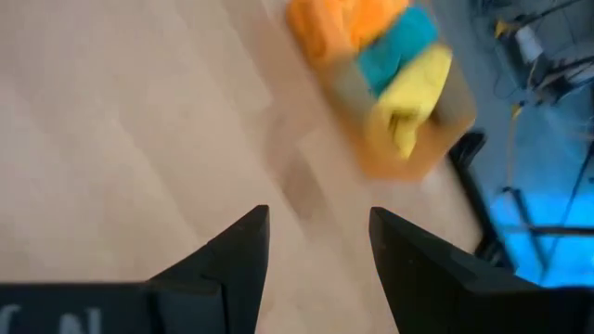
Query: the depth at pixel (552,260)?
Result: It's about 103 inches away.
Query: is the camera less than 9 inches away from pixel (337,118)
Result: No
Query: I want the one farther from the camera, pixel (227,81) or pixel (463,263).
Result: Pixel (227,81) is deeper.
